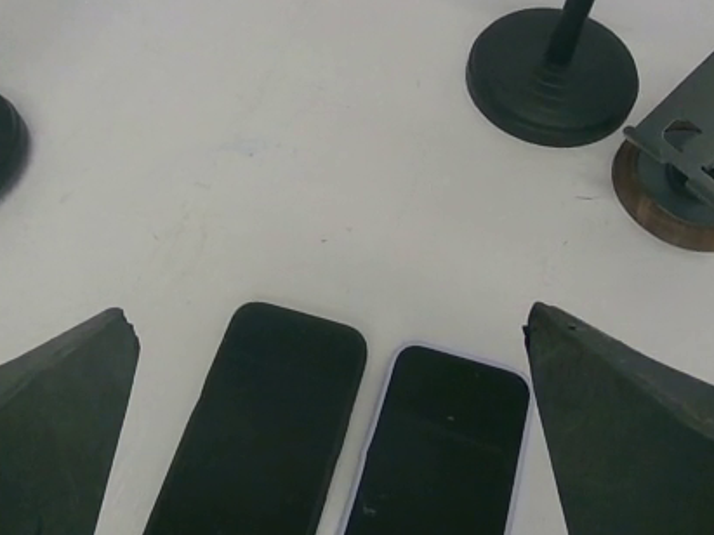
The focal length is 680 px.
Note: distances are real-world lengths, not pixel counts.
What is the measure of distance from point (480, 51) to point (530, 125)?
69mm

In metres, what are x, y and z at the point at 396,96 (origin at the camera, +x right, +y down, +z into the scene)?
(0.026, -0.114, 0.449)

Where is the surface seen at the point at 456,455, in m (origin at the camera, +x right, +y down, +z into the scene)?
(0.047, 0.090, 0.329)

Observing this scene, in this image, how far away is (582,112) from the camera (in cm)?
42.9

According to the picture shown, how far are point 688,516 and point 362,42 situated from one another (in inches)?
17.03

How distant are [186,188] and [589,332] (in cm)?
32.7

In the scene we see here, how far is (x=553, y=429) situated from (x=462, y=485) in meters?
0.20

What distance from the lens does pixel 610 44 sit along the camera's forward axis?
453 millimetres

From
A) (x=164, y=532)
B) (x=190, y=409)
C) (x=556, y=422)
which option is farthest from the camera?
(x=190, y=409)

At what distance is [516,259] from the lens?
15.47 inches

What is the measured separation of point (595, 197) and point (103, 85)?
328 millimetres

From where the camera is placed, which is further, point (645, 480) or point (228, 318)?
point (228, 318)

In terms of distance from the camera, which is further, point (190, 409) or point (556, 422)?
point (190, 409)

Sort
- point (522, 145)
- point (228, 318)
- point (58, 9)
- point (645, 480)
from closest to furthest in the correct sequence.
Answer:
1. point (645, 480)
2. point (228, 318)
3. point (522, 145)
4. point (58, 9)

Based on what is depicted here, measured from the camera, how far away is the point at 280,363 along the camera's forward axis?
353mm

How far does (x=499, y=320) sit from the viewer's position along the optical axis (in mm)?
375

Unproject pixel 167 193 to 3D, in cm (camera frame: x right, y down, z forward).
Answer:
(-11.6, -4.5, 40.9)

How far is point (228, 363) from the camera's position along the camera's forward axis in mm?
353

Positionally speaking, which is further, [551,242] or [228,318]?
[551,242]

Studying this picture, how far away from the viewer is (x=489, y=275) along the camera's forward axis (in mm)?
388

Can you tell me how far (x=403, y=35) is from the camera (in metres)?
0.47

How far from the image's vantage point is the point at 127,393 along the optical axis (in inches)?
5.71

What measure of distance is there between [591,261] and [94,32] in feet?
1.22
